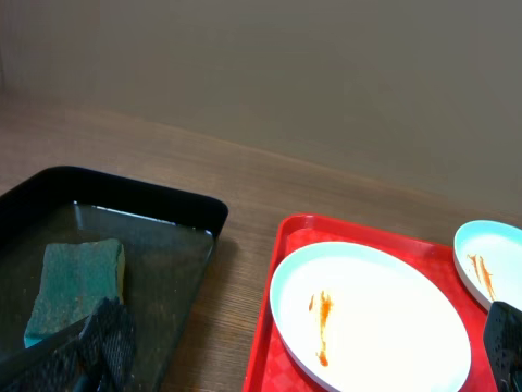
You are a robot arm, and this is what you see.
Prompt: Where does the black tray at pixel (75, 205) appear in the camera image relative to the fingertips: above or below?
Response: Above.

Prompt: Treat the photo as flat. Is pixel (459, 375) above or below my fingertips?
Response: Below.

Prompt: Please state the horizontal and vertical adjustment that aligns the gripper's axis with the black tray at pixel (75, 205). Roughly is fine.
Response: Left by 245 mm, down by 98 mm.

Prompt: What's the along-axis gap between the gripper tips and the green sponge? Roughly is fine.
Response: 145 mm.

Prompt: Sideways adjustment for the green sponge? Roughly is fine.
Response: Left by 171 mm.

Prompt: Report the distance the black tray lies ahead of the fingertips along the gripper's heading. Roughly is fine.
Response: 255 mm.

